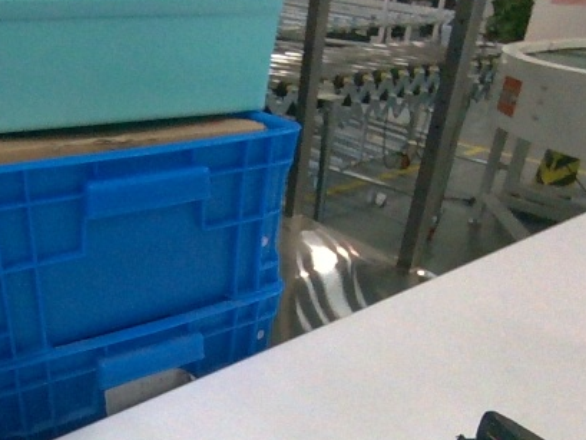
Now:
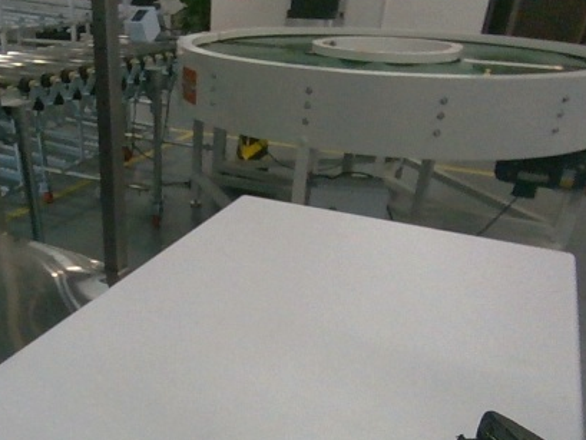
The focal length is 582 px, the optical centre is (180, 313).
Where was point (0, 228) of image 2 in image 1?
[298, 209]
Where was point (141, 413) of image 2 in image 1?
[499, 376]
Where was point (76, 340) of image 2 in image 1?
[427, 305]
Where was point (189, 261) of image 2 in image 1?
[532, 261]
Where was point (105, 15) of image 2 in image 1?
[470, 16]
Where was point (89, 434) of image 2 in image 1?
[452, 380]
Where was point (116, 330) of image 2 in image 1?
[464, 305]
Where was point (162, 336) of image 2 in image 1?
[512, 319]
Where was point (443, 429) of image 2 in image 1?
out of view
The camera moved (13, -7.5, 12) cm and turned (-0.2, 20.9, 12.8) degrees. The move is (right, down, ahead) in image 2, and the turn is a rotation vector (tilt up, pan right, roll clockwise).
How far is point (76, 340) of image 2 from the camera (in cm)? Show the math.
Match in image 1: (427, 305)
Lens distortion: small
With the camera's turn undone = (427, 305) rotated by (0.2, -20.9, -12.8) degrees = (196, 276)
Disparity in x = 196 - 76 = 120 px
Pixels from centre = 196 - 180 = 16 px
Depth = (focal length × move right - pixels from centre × move ahead) / disparity = (582 × 13 - 16 × 12) / 120 = (7566 - 192) / 120 = 7374 / 120 = 61.5 cm
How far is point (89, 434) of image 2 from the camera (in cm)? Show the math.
Match in image 1: (452, 380)
Lens distortion: small
With the camera's turn undone = (452, 380) rotated by (0.2, -20.9, -12.8) degrees = (231, 338)
Disparity in x = 231 - 89 = 142 px
Pixels from centre = 231 - 180 = 51 px
Depth = (focal length × move right - pixels from centre × move ahead) / disparity = (582 × 13 - 51 × 12) / 142 = (7566 - 612) / 142 = 6954 / 142 = 49.0 cm
